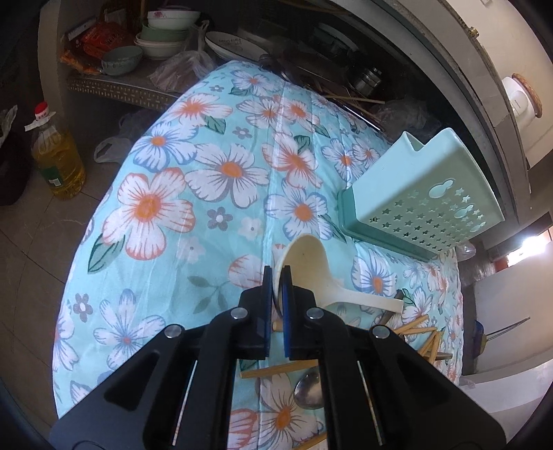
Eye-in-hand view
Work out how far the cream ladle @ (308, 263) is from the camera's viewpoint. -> It's about 125 mm away.
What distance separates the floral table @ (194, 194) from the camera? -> That's 141 mm.
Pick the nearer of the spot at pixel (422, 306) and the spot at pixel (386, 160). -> The spot at pixel (386, 160), by the look of it.
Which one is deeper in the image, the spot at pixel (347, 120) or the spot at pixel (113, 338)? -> The spot at pixel (347, 120), I'd say.
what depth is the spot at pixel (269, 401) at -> It's roughly 98 mm from the lens.
